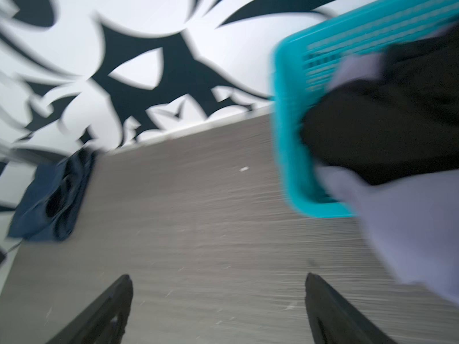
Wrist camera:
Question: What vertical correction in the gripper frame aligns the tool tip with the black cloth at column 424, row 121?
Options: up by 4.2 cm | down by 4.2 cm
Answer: up by 4.2 cm

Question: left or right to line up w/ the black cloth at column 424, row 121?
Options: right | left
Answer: right

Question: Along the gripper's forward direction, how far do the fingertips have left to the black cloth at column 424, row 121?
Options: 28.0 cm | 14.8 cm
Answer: 14.8 cm

